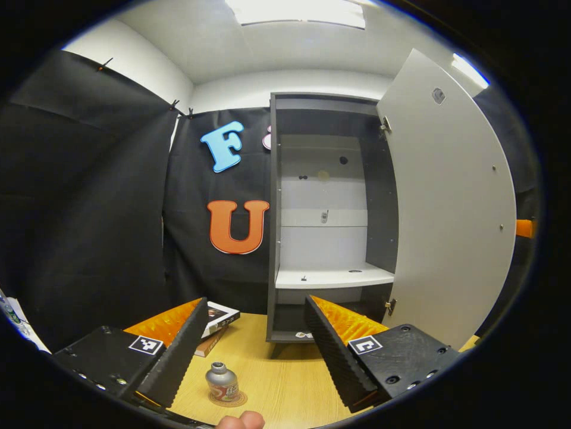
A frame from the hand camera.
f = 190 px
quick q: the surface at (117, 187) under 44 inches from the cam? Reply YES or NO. YES
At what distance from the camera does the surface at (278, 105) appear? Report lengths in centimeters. ~49.6 centimeters
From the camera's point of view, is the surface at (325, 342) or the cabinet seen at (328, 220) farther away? The cabinet seen at (328, 220)
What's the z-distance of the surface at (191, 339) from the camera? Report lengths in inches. ~3.3 inches
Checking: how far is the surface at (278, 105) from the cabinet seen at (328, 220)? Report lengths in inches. ~18.8 inches
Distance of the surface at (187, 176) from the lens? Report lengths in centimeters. ~89.1 centimeters
